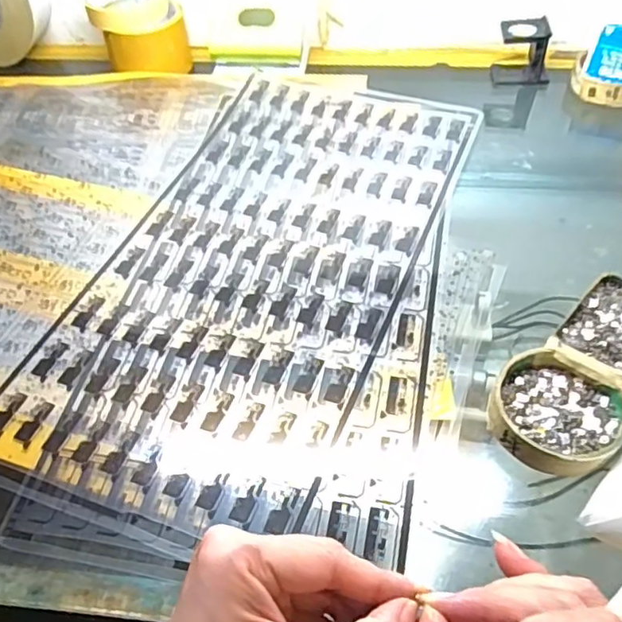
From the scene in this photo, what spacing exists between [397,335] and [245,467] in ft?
0.487

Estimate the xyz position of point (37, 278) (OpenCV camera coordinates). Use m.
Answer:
(-0.222, -0.024, 0.494)

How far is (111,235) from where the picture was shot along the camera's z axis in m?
0.530

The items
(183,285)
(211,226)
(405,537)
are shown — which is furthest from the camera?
(211,226)

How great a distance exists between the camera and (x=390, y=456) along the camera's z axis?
1.188 feet

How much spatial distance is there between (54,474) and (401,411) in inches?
8.85

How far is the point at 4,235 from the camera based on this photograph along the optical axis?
53.4cm

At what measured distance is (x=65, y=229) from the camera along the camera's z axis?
0.536m

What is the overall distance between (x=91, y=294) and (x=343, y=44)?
45.0cm

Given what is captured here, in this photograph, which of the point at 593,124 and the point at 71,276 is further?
the point at 593,124

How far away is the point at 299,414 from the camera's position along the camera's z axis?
1.270 ft

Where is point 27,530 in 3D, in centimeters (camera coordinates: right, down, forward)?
(-17.2, 13.3, 34.5)

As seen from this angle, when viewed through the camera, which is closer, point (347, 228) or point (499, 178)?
point (347, 228)

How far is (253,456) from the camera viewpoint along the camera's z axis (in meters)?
0.366

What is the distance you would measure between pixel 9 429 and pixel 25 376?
0.146 feet

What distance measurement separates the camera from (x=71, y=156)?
24.03 inches

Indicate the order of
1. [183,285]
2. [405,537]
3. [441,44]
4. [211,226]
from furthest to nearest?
[441,44] > [211,226] > [183,285] > [405,537]

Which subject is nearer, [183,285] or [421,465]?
[421,465]

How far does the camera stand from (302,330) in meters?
0.442

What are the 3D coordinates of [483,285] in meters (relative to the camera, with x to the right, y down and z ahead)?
(0.132, -0.017, 0.472)

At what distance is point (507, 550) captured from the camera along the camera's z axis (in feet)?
0.772

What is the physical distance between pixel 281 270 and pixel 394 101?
26.5cm

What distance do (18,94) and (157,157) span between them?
217mm
